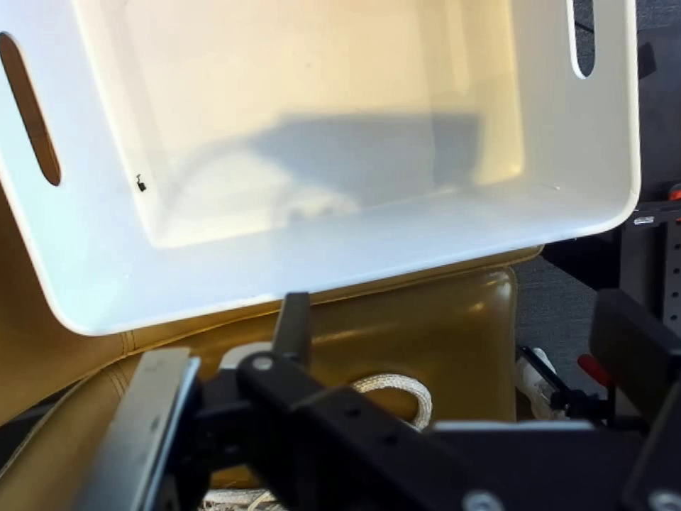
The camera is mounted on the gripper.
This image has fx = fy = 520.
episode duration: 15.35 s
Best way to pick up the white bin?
Grip it by the handle slots at its ends and keep it level as you lift.
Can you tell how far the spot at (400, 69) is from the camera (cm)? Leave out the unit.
45.5
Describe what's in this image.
A white plastic bin with handle slots sits on a brown leather-like seat, with dark gripper parts in the foreground and a loop of pale braided rope or cord behind them.
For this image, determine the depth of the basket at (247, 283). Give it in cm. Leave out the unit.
36.2
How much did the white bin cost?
The photo doesn't show a price, so I can't tell what the bin cost.
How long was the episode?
15.35 s
